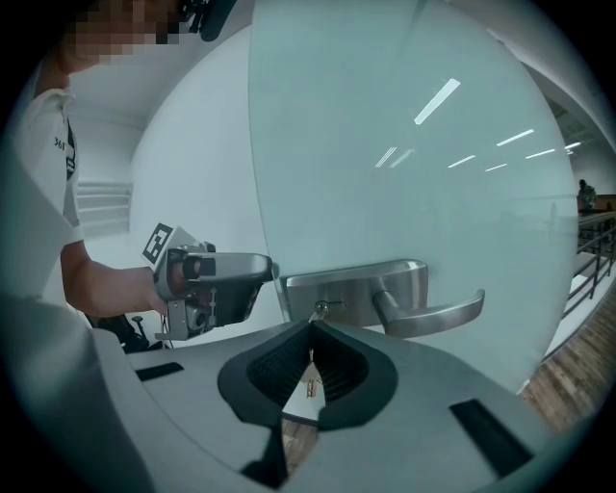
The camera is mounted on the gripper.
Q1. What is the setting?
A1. Indoors, at a glass door

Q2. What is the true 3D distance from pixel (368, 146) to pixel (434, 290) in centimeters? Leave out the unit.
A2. 19.5

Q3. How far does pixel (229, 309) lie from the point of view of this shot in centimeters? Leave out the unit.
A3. 16.4

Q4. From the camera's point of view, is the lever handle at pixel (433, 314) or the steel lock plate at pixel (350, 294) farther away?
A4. steel lock plate

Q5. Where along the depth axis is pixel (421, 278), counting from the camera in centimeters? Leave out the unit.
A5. 13.5

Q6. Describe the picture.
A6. A wide fisheye view shows a gripper in front of a frosted glass door with a metal lever handle, while a person on the left holds another device with a black-and-white marker on it.

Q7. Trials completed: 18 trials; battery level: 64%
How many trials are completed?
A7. 18 trials have been completed.

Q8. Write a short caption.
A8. A gripper reaches toward the lock of a glass door.

